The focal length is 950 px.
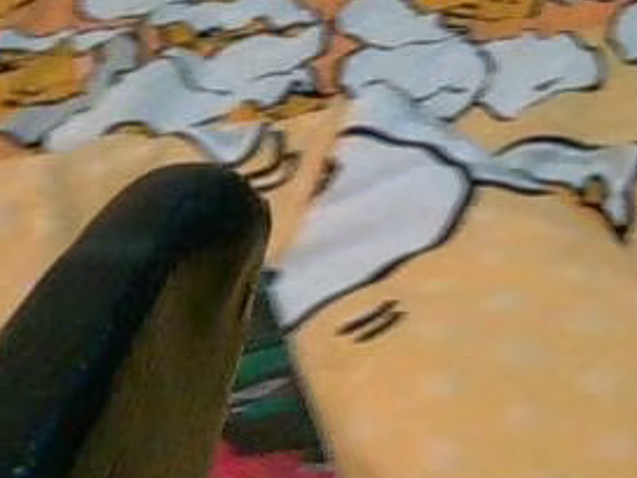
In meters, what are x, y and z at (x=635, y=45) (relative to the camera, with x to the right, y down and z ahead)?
(0.217, -0.132, 0.617)

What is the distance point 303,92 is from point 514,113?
5.50 inches

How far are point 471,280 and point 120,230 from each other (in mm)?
275

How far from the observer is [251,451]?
0.321m

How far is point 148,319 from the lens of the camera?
0.246 feet

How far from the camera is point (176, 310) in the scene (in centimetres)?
8.2

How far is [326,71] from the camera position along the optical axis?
2.104ft

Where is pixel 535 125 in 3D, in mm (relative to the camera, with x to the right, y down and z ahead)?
(125, -65, 533)

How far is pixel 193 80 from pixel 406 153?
26.9 cm

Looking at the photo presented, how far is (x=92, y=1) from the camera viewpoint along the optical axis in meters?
0.815

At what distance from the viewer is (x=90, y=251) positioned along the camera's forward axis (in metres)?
0.082

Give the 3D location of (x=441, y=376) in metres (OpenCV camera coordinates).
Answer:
(0.041, 0.045, 0.319)

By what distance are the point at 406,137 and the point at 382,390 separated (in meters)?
0.143

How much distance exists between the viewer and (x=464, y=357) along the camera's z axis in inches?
12.69

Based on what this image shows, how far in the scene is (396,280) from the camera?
36.2cm

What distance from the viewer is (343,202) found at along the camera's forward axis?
0.410 meters
